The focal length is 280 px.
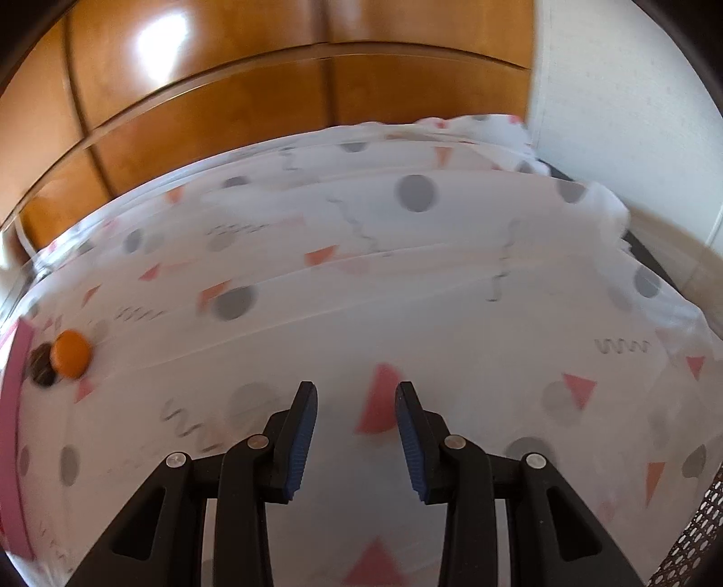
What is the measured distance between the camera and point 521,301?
0.161 meters

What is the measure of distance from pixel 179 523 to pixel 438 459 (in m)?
0.073

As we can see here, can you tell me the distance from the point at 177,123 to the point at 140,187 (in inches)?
4.54

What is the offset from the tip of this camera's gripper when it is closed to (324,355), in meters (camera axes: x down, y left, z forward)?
(-0.015, 0.018, 0.019)

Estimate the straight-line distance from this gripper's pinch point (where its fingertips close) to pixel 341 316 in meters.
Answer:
0.051

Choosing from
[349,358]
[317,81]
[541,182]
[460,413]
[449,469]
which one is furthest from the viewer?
[317,81]

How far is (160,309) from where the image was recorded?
17.9 cm

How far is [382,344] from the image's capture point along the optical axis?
0.151m

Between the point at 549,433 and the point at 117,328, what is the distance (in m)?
0.314

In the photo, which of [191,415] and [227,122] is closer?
[191,415]

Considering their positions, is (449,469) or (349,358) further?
(349,358)

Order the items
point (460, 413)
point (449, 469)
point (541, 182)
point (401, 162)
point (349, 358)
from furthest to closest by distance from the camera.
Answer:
point (401, 162), point (541, 182), point (349, 358), point (460, 413), point (449, 469)

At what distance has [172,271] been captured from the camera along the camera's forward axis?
207 millimetres

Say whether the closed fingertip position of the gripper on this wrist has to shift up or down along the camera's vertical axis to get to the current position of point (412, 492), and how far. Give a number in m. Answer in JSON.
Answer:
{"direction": "down", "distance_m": 0.041}

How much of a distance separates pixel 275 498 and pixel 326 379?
80mm

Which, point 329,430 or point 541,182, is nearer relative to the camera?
point 329,430

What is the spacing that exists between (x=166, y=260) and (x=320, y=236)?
6.03 inches

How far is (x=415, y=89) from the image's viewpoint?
12.31 inches

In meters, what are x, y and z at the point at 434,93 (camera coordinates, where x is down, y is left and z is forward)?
(-0.350, -0.126, 0.321)

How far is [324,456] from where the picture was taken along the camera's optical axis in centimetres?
11.5

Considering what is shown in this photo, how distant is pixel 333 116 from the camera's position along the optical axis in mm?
334

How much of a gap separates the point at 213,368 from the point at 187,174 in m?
0.329

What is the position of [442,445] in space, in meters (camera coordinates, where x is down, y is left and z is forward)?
(0.040, -0.027, 0.075)

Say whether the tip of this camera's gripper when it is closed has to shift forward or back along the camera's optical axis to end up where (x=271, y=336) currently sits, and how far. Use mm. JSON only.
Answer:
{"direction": "forward", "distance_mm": 29}

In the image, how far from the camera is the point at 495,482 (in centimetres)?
6.2

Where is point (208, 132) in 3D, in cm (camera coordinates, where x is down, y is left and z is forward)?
(-26.5, 21.2, 29.7)

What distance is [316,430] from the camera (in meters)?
0.123
